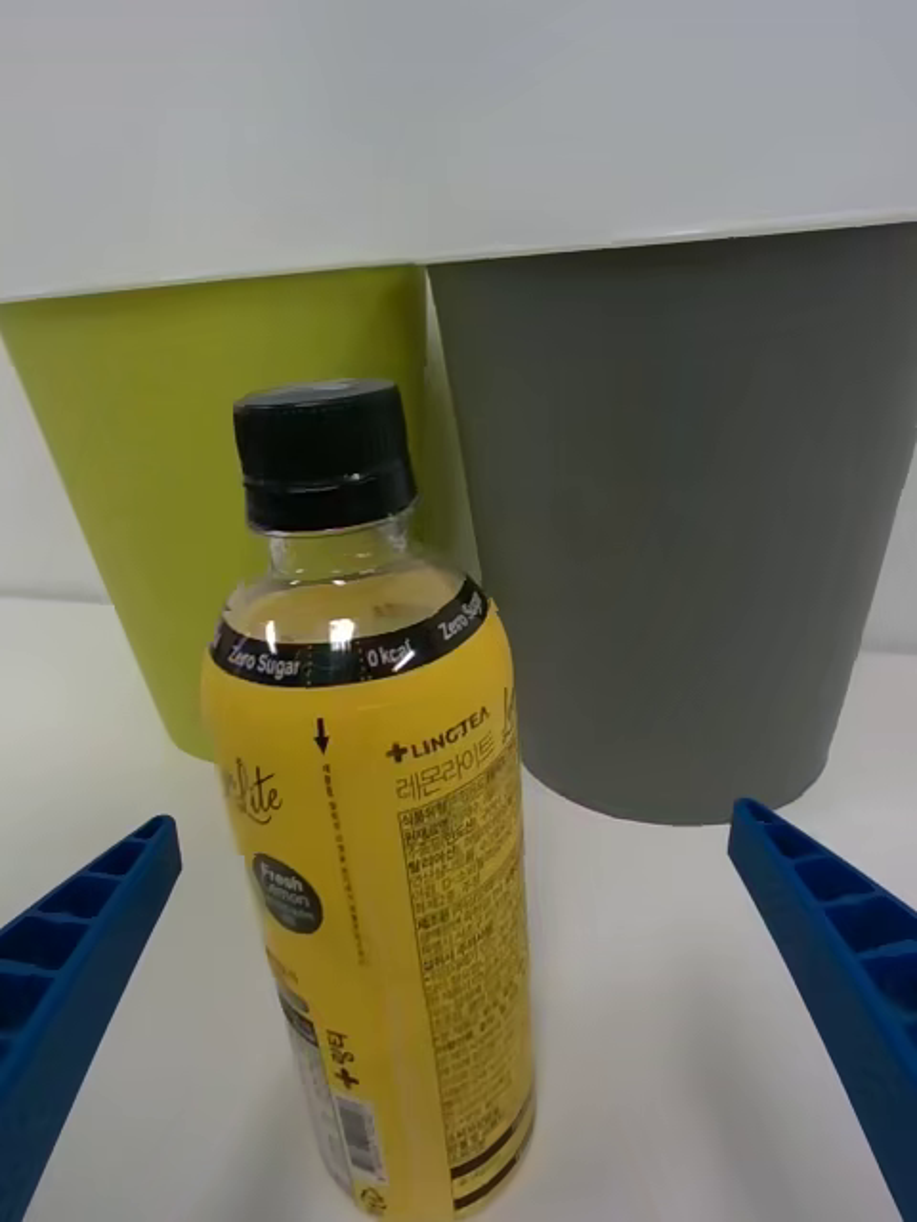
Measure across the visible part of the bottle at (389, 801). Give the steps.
True size ≈ 5.8 cm
Edges: (229, 814), (521, 791)
Size in pixels = √((521 − 229)² + (814 − 791)²) = 293 px
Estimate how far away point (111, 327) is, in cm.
27.5
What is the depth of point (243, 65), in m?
0.398
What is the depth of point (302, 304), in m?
0.288
